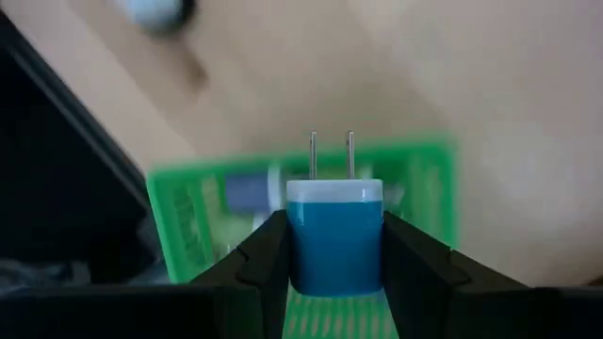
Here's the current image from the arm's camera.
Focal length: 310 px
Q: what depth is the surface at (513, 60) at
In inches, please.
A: 6.7 inches
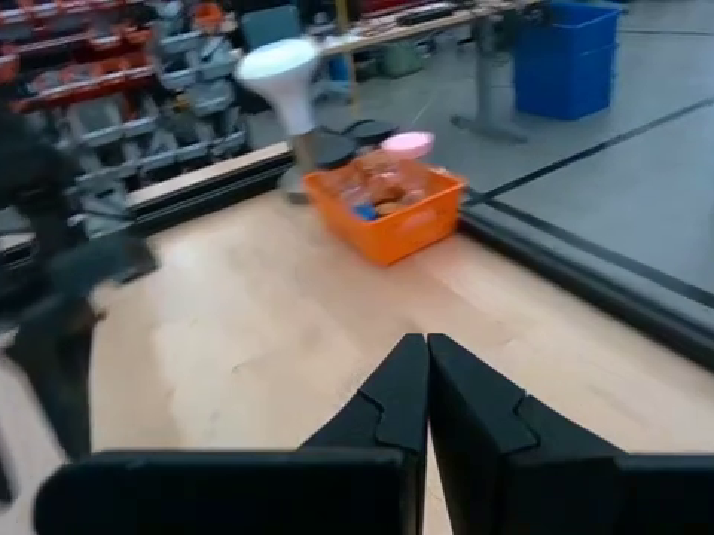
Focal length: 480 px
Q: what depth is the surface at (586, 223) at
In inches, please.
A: 79.4 inches
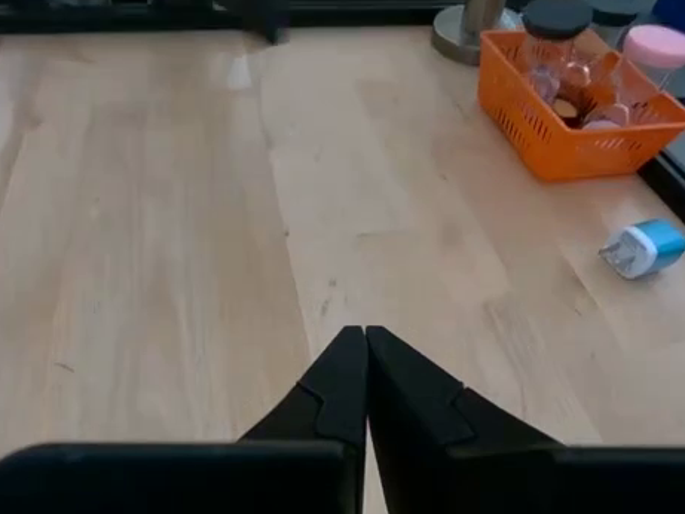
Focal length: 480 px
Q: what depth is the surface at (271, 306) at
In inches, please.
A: 11.2 inches
